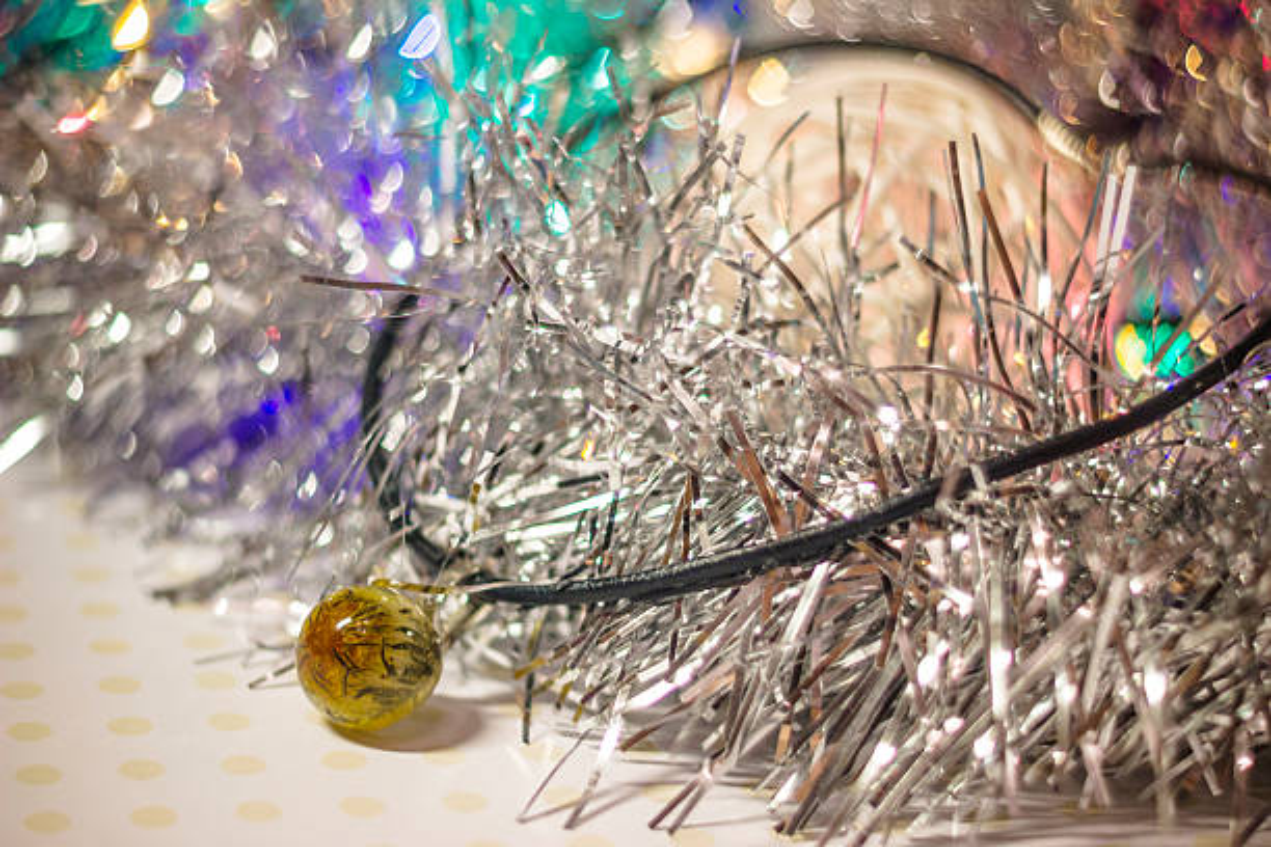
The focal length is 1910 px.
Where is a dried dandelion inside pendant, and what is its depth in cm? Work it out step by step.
Position in the image: (368, 654)
Edges: (320, 711), (418, 596)
Size in the image = √((418 - 320)² + (711 - 596)²) = 151 px
True size ≈ 1.9 cm
Distance = focal length × true size / size in the image = 1910 × 1.9 / 151 = 24.0 cm
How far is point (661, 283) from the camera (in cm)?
26.4
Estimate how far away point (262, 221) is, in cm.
31.0
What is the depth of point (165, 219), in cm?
31.9
